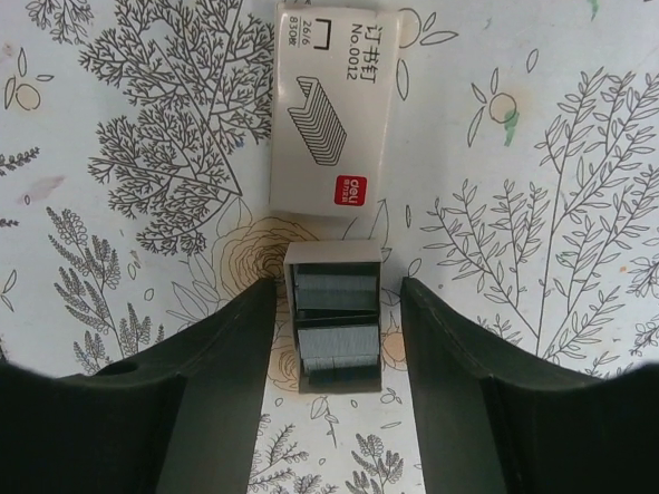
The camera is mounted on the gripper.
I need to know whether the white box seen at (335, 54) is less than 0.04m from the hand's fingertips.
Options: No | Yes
No
